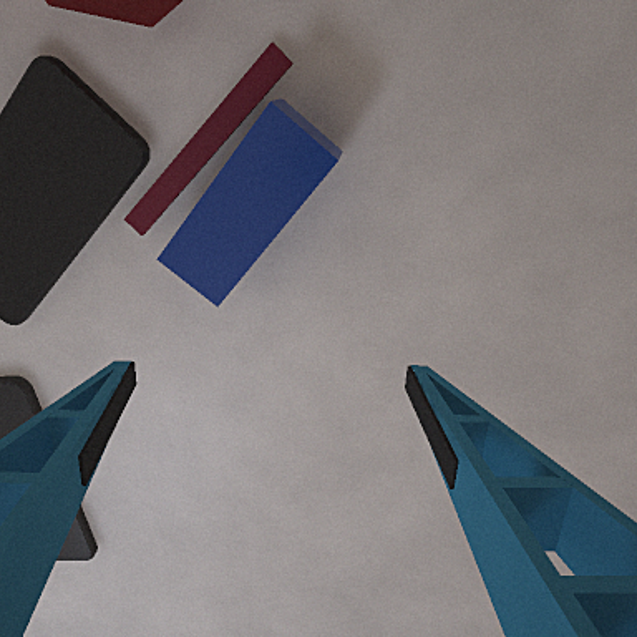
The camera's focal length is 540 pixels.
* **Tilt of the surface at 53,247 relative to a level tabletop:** 0 degrees
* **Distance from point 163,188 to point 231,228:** 5 centimeters
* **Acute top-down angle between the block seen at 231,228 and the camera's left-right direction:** 50 degrees
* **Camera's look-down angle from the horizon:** 65 degrees
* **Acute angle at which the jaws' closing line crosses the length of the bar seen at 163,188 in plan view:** 47 degrees
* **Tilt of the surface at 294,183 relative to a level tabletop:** 0 degrees
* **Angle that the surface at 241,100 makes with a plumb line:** 90 degrees
